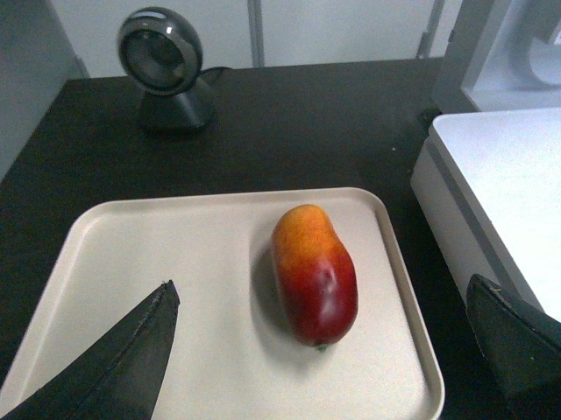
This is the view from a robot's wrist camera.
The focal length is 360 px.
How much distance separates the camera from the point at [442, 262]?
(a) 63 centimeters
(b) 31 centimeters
b
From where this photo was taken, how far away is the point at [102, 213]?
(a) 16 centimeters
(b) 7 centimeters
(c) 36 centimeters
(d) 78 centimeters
c
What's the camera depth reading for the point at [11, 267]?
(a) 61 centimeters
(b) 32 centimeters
b
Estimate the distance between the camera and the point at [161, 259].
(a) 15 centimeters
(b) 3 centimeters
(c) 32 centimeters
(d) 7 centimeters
c
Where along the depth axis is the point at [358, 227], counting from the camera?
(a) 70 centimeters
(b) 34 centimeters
b
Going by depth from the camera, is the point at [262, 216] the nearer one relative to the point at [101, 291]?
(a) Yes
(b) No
b
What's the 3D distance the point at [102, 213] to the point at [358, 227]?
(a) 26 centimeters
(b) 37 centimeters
a
